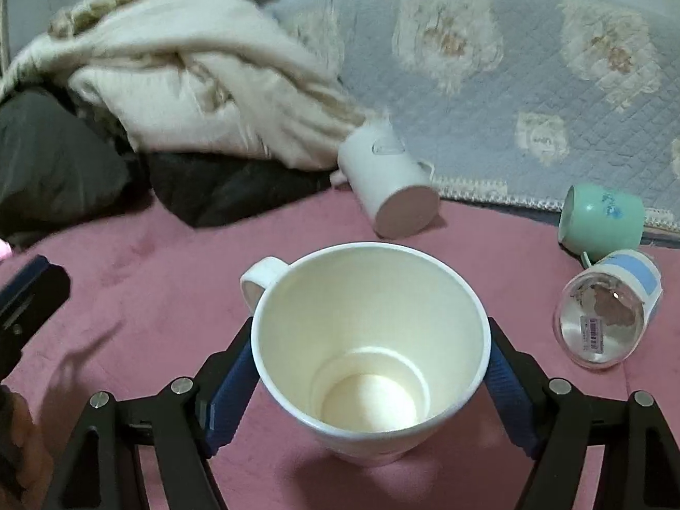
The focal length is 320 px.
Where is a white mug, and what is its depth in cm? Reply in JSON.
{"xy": [398, 198], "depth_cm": 29.8}
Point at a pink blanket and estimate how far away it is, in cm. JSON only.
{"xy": [157, 301], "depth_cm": 23.5}
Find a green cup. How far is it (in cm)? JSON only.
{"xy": [600, 222], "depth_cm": 27.0}
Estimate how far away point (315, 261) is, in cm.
12.2
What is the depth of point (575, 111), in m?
0.399
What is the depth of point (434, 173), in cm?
47.1
